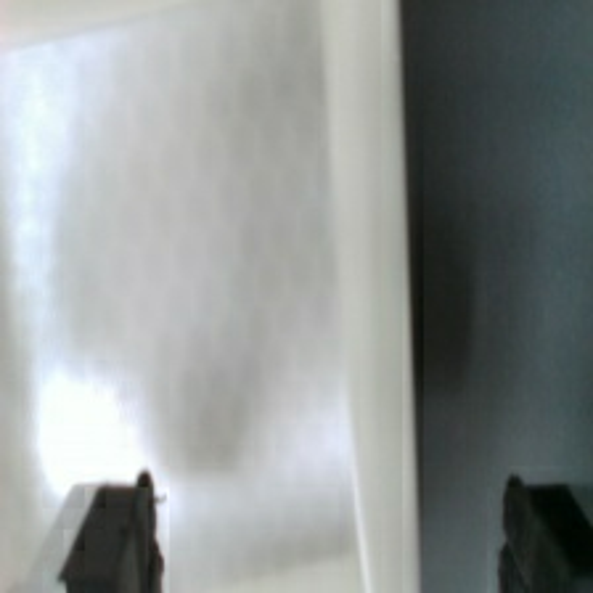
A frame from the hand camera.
How much is the distance from the spot at x=424, y=517 to the spot at x=546, y=210 in centimeters? Roughly is fine. Just the number.

5

How far into the scene is the spot at x=75, y=427, counting from the camera in centimeters? Roughly is fine. Just the number.

11

Can you tell how far the spot at x=483, y=559 is from the camera in centimeters? Roughly is fine. Just the number.

11

Depth of the spot at x=559, y=297 from the viewer in centimeters? Roughly is fine. Just the number.

10

